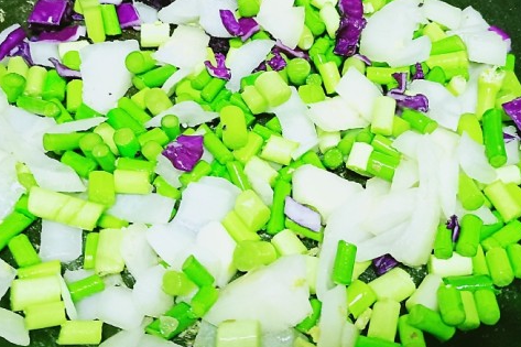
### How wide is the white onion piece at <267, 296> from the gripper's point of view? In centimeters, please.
1.9 centimeters

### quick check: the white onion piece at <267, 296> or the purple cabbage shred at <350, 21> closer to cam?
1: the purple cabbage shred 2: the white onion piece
2

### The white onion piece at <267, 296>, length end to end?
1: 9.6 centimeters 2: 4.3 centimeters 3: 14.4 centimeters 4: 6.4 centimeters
2

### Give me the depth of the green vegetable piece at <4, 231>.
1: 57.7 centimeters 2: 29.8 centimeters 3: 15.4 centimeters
2

